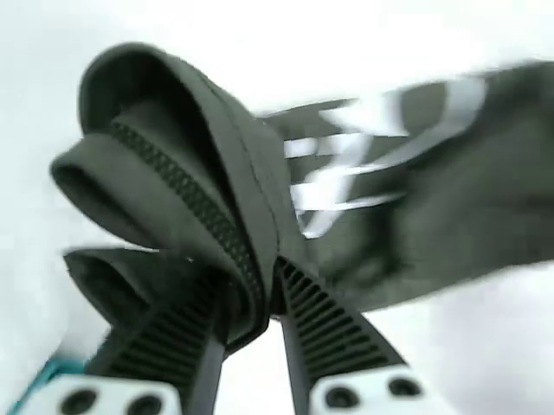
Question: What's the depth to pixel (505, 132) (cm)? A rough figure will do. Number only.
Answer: 20

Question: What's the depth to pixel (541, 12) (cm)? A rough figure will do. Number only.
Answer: 19

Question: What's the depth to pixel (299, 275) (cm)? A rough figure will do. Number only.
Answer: 12

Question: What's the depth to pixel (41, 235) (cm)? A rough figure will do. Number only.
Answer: 23

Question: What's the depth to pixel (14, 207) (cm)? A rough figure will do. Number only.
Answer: 23

